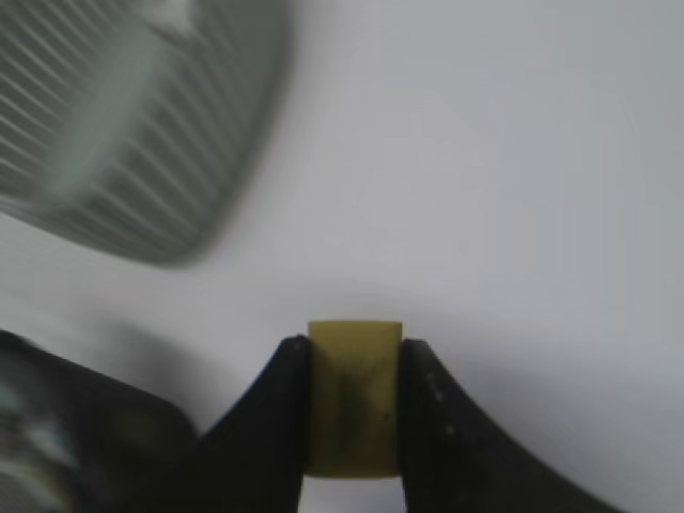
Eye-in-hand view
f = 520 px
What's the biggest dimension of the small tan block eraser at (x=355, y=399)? close to 3.2 cm
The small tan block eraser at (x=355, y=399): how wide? Just about 1.8 cm.
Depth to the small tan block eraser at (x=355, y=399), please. Roughly 10.9 cm from the viewpoint.
